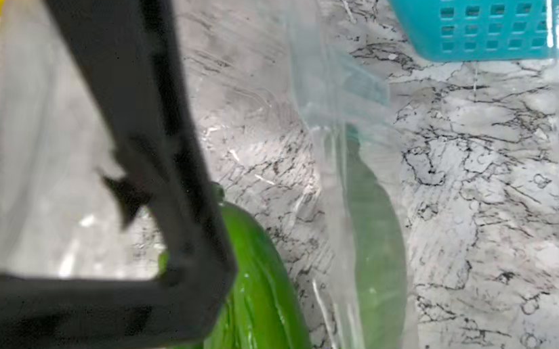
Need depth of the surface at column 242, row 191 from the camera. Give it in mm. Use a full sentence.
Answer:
The estimated depth of the surface at column 242, row 191 from the camera is 247mm.
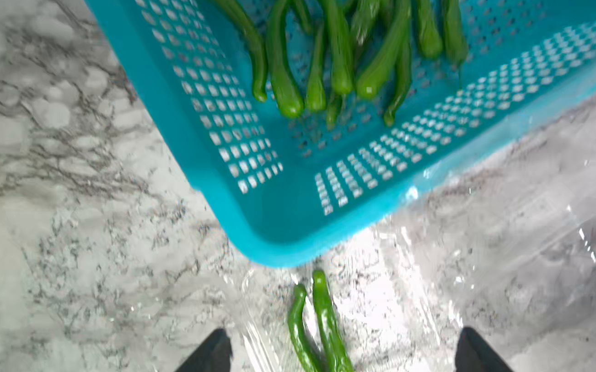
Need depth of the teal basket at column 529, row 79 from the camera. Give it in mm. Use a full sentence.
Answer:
The estimated depth of the teal basket at column 529, row 79 from the camera is 185mm.
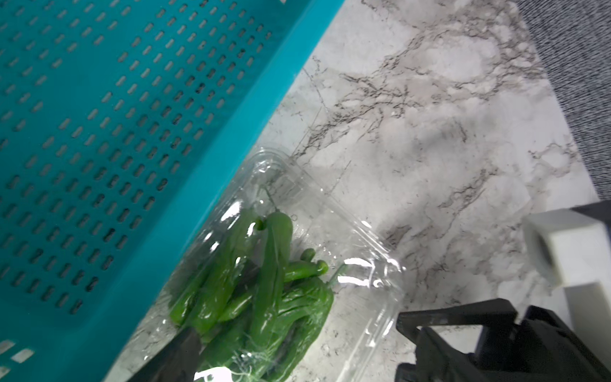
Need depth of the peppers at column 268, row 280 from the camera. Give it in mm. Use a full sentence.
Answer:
The estimated depth of the peppers at column 268, row 280 from the camera is 144mm.
